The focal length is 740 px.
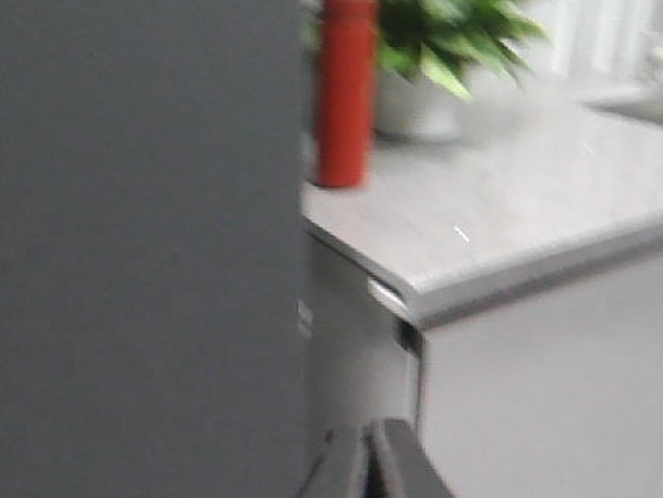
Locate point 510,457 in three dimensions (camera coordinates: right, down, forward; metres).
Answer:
(0.231, 0.269, 0.941)

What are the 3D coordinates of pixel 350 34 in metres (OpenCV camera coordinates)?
(0.023, -0.253, 0.882)

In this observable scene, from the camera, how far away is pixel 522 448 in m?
0.95

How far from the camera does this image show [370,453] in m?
0.10

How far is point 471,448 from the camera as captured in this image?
0.89 m

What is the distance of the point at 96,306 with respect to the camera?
1.555 ft

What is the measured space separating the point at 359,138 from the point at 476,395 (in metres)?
0.35

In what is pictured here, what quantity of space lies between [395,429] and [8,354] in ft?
1.30

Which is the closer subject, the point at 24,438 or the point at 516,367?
the point at 24,438

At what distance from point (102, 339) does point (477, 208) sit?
540 mm

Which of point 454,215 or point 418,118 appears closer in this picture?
point 454,215

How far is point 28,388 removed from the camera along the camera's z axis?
0.46 metres

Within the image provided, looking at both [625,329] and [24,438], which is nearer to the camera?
[24,438]

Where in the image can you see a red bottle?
(345, 88)

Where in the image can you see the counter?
(562, 209)

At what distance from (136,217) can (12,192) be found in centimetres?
7.2

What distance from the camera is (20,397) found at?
46.3cm

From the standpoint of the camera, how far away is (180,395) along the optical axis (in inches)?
20.70

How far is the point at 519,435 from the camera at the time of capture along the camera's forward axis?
93.4 centimetres
